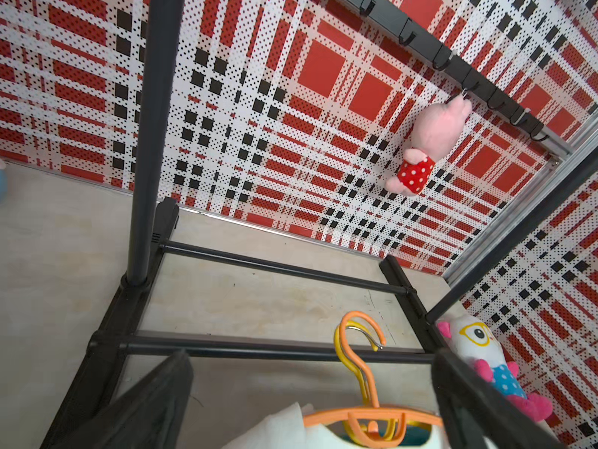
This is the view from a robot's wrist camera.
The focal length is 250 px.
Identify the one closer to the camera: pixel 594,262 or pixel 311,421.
pixel 311,421
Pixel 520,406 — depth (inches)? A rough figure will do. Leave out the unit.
17
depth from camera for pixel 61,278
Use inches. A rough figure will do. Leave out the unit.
14
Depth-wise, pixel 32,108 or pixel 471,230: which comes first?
pixel 32,108
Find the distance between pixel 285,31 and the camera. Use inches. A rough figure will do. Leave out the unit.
17
